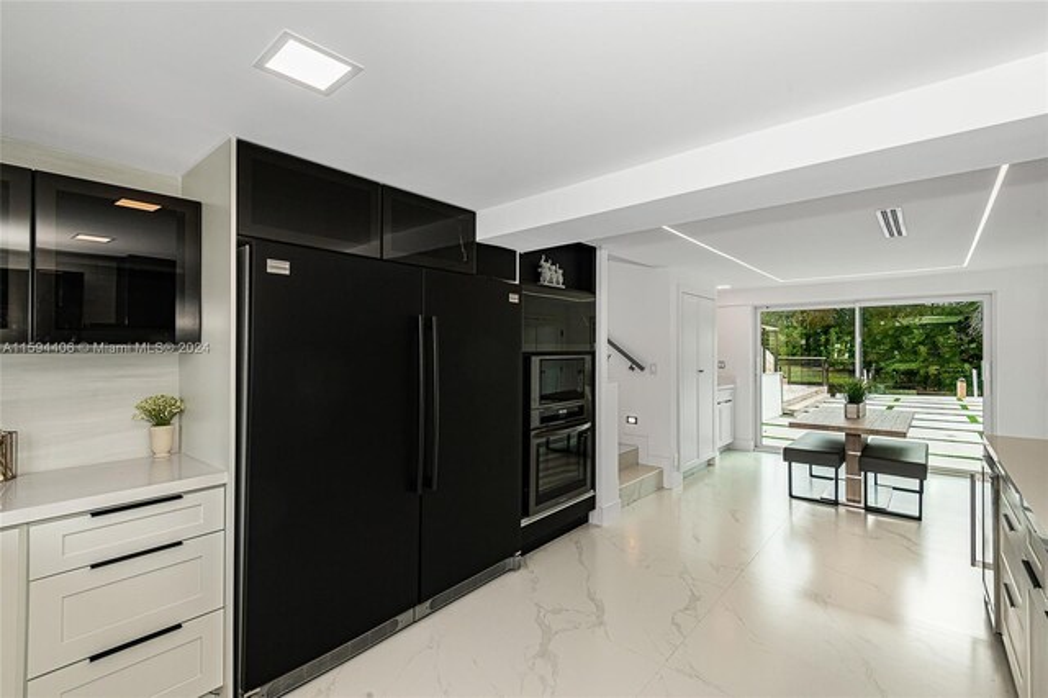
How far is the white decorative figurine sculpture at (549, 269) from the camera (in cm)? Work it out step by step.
Edge pixels: (546, 255), (546, 286)
Physical span ≈ 23.0 cm
Span in pixels = 286 - 255 = 31 px
Focal length ≈ 510 px
Depth = focal length * physical span / span in pixels = 510 * 23.0 / 31 = 378.4 cm
